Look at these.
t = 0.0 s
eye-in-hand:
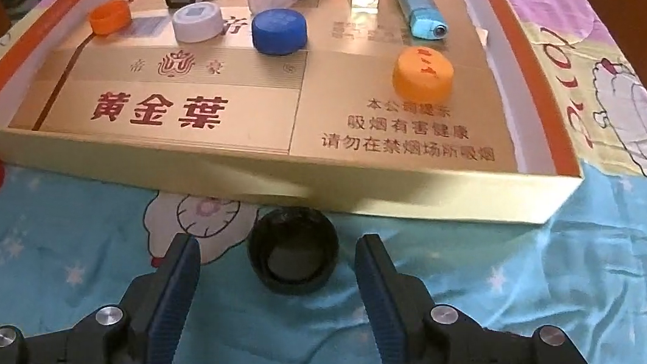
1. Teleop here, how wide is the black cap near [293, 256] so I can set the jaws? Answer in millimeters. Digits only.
31
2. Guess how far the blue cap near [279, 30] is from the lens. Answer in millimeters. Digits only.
185
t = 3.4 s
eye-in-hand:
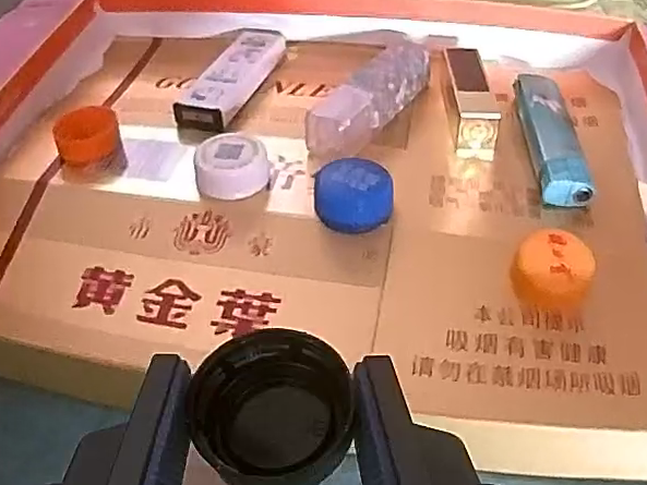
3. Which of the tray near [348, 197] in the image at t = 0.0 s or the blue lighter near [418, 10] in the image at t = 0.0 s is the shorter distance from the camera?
tray
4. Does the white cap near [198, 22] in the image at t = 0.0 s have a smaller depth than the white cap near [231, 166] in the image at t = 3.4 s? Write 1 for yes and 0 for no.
1
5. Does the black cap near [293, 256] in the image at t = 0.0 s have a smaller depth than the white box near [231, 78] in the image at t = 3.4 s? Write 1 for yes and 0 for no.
1
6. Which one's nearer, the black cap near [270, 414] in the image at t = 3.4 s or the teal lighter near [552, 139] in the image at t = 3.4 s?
black cap
